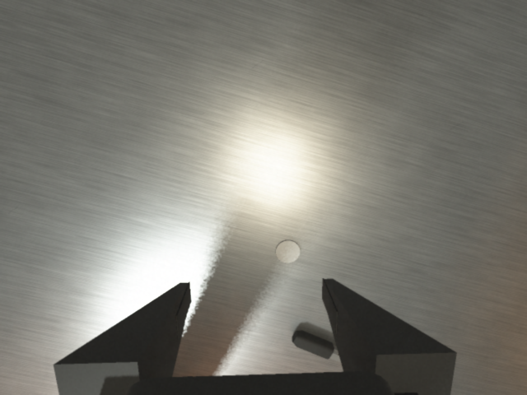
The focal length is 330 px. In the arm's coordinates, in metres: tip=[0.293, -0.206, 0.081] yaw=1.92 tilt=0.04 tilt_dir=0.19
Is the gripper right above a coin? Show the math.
Coin: at (287, 251)
Where the gripper would land: (256, 199)
Offset right in the image ≈ 0.028 m
Offset up in the image ≈ -0.051 m
Image right, in the arm's axes = (cos(yaw), sin(yaw)) = (cos(1.92), sin(1.92)) = (-0.342, 0.940)
Image up, in the arm's axes = (-sin(yaw), cos(yaw)) = (-0.940, -0.342)
Move = offset right × image right + offset up × image up = 0.028 × (-0.342, 0.940) + (-0.051) × (-0.940, -0.342) = (0.038, 0.044) m
Target = tip + move = (0.293, -0.206) + (0.038, 0.044) = (0.331, -0.162) m
Length of the move = √(0.038² + 0.044²) = 0.058 m
Lined up (within 0.02 m)? 0.058 ≥ 0.02, so no
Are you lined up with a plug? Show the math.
Plug: at (315, 345)
Where the gripper would land: (256, 199)
Offset right in the image ≈ 0.056 m
Offset up in the image ≈ -0.147 m
Image right, in the arm's axes = (cos(yaw), sin(yaw)) = (cos(1.92), sin(1.92)) = (-0.342, 0.940)
Image up, in the arm's axes = (-sin(yaw), cos(yaw)) = (-0.940, -0.342)
Move = offset right × image right + offset up × image up = 0.056 × (-0.342, 0.940) + (-0.147) × (-0.940, -0.342) = (0.119, 0.103) m
Target = tip + move = (0.293, -0.206) + (0.119, 0.103) = (0.412, -0.103) m
Length of the move = √(0.119² + 0.103²) = 0.157 m
Lined up (within 0.02 m)? 0.157 ≥ 0.02, so no
